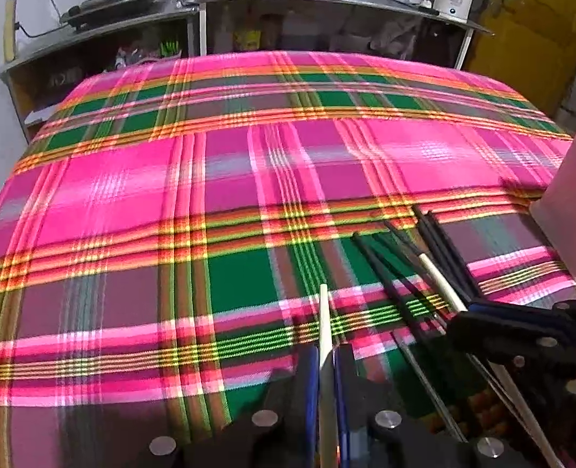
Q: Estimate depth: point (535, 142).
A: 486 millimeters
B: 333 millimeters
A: B
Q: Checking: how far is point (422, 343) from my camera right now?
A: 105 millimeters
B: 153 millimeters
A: B
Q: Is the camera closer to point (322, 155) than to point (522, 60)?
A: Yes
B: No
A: A
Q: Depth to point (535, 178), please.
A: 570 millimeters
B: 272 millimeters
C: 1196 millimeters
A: B
